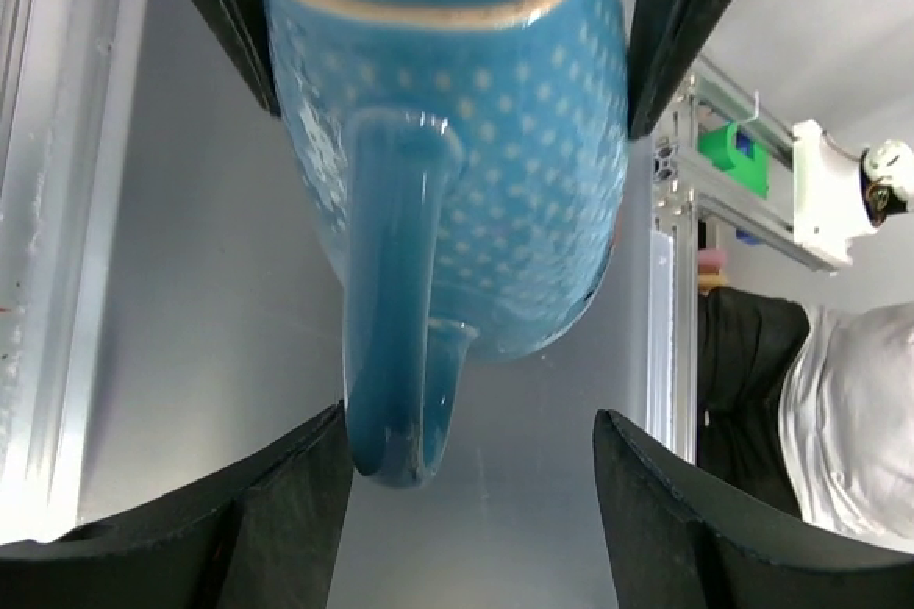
Operator: Gripper aimed at the mug at pixel 453,99, within 5 cm? (yes/no)
Robot: No
